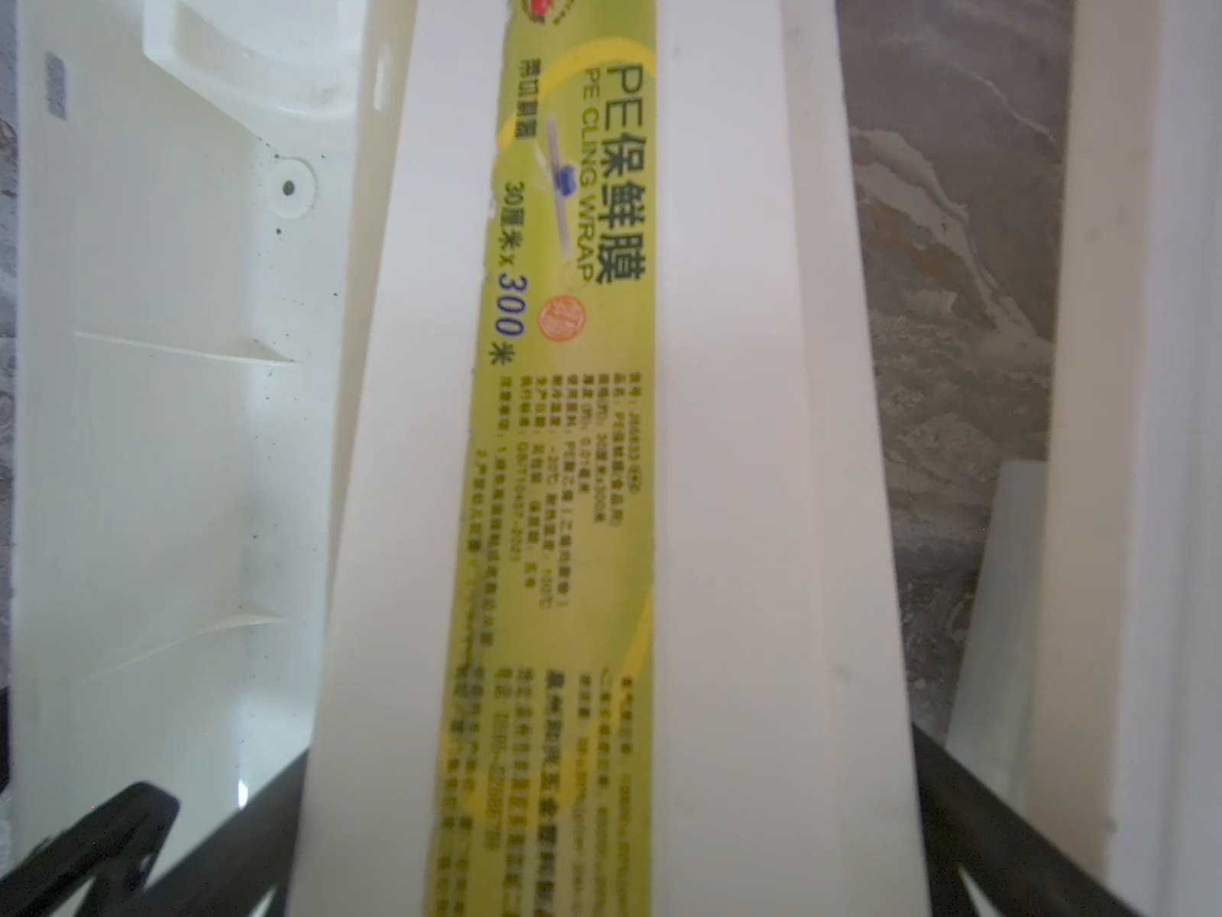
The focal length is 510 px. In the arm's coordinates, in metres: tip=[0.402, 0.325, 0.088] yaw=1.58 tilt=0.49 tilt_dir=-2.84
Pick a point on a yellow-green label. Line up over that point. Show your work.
Yellow-green label: at (539, 845)
Spot straight below the gripper: (628, 745)
Offset right in the picture ≈ -0.007 m
Offset up in the picture ≈ 0.004 m
Picture right, in the arm's axes = (cos(yaw), sin(yaw)) = (cos(1.58), sin(1.58)) = (-0.009, 1.000)
Picture up, in the arm's axes = (-sin(yaw), cos(yaw)) = (-1.000, -0.009)
Move = offset right × picture right + offset up × picture up = -0.007 × (-0.009, 1.000) + 0.004 × (-1.000, -0.009) = (-0.004, -0.007) m
Target = tip + move = (0.402, 0.325) + (-0.004, -0.007) = (0.398, 0.318) m
Length of the move = √((-0.004)² + (-0.007)²) = 0.008 m
Already lined up (within 0.02 m)? 0.008 < 0.02, so yes
